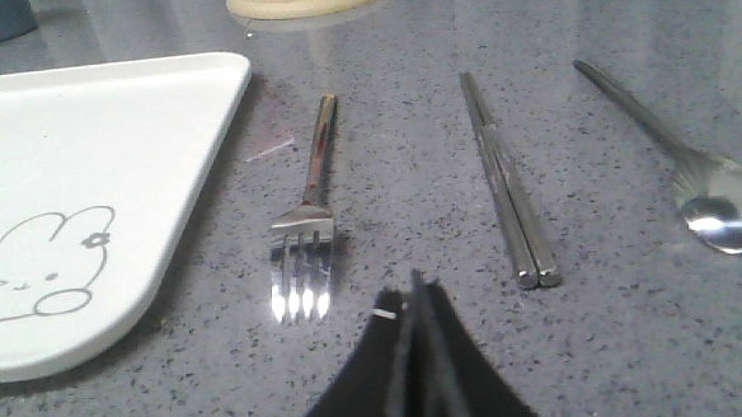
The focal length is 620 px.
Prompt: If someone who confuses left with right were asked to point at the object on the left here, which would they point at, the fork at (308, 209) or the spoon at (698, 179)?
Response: the spoon

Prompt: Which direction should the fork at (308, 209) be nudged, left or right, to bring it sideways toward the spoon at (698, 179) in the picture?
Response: right

